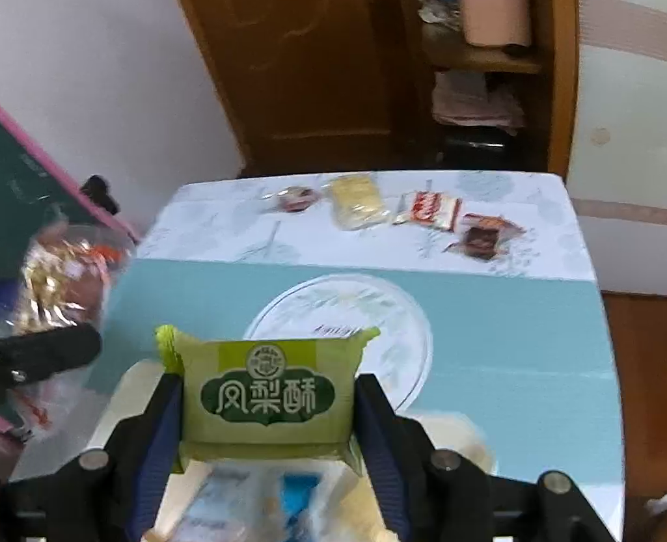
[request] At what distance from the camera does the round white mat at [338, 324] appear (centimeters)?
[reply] 42.4 centimetres
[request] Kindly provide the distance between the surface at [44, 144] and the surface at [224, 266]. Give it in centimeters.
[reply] 76.8 centimetres
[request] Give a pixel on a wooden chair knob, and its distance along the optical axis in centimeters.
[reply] not found
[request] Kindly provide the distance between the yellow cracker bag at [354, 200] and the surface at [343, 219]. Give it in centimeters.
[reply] 3.2 centimetres
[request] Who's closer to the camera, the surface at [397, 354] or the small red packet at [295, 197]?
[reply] the surface at [397, 354]
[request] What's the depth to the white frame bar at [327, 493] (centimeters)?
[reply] white frame bar not visible
